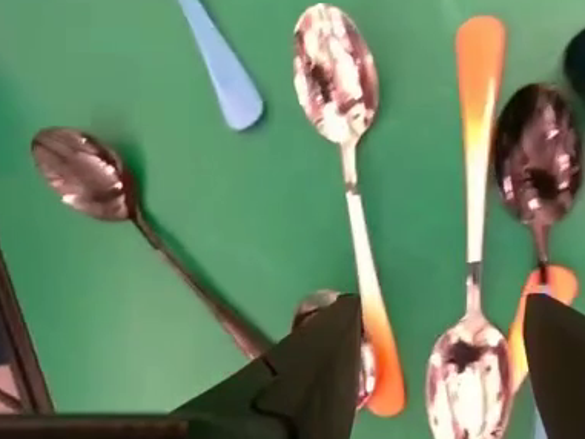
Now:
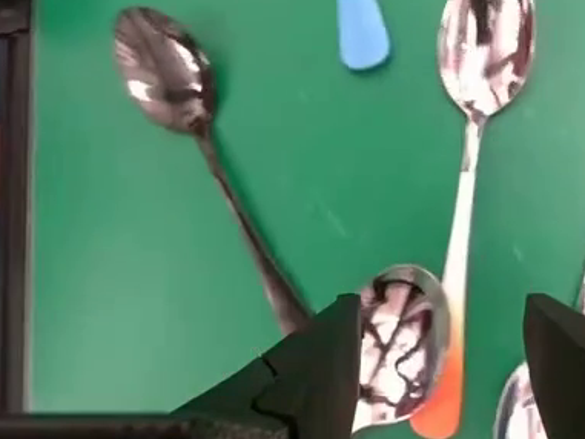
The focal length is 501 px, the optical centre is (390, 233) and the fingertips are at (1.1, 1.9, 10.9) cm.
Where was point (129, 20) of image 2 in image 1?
[44, 144]
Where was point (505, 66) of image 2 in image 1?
[354, 105]
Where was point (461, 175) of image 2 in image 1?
[348, 197]
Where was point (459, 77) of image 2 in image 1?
[322, 117]
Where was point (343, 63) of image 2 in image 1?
[230, 127]
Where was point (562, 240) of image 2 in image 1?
[444, 229]
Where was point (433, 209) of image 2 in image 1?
[334, 232]
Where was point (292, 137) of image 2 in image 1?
[208, 200]
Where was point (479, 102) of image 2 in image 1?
[341, 134]
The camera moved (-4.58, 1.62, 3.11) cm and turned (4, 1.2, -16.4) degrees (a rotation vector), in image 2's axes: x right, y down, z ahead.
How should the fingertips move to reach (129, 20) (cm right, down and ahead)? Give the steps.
Match in image 1: (44, 144)
Lens distortion: small
Corrected for the turn = (44, 144) rotated by (-4, -1.2, 16.4) degrees = (69, 83)
Parallax in y = 83 − 20 = 63 px
Pixels from centre = 83 − 233 = -150 px
Depth = (focal length × move down − pixels from centre × move ahead) ÷ parallax = (501 × 1.62 − (-150) × 3.11) ÷ 63 = (811.62 − (-466.5)) ÷ 63 = 1278.12 ÷ 63 = 20.3 cm
Right of the camera = (x − centre x) × depth ÷ focal length = (129 − 390) × 20.3 ÷ 501 = -10.6 cm
Down from the camera = (y − centre y) × depth ÷ focal length = (20 − 233) × 20.3 ÷ 501 = -8.6 cm
From the fingertips = (right, down, depth) − fingertips = (-10.6, -8.6, 20.3) − (1.1, 1.9, 10.9) = (-11.7, -10.5, 9.4) cm
Would closing now pinch that exact spot? no
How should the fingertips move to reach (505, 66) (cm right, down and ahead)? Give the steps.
Match in image 1: (354, 105)
Lens distortion: small
Corrected for the turn = (354, 105) rotated by (-4, -1.2, 16.4) degrees = (376, 135)
Parallax in x = 376 − 505 = -129 px
Pixels from centre = 376 − 390 = -14 px
Depth = (focal length × move right − pixels from centre × move ahead) ÷ parallax = (501 × (-4.58) − (-14) × 3.11) ÷ (-129) = (-2294.58 − (-43.54)) ÷ (-129) = -2251.04 ÷ (-129) = 17.4 cm
Right of the camera = (x − centre x) × depth ÷ focal length = (505 − 390) × 17.4 ÷ 501 = 4.0 cm
Down from the camera = (y − centre y) × depth ÷ focal length = (66 − 233) × 17.4 ÷ 501 = -5.8 cm
From the fingertips = (right, down, depth) − fingertips = (4.0, -5.8, 17.4) − (1.1, 1.9, 10.9) = (2.9, -7.7, 6.5) cm
Would closing now pinch that exact spot? no
